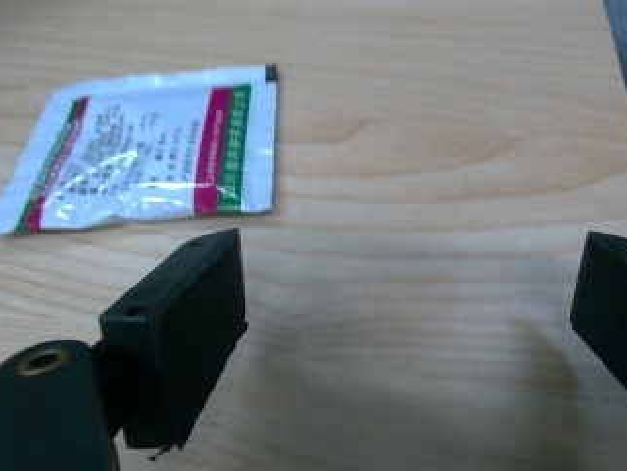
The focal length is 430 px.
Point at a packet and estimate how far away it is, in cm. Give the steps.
Position in the image: (151, 144)
Edges: (20, 159), (272, 138)
Span in pixels = sqrt((272 - 20)^2 + (159 - 138)^2) = 253 px
Real span ≈ 8.2 cm
Depth = focal length * real span / span in pixels = 430 * 8.2 / 253 = 13.9 cm
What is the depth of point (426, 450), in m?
0.10
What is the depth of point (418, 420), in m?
0.10
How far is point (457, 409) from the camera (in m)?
0.10
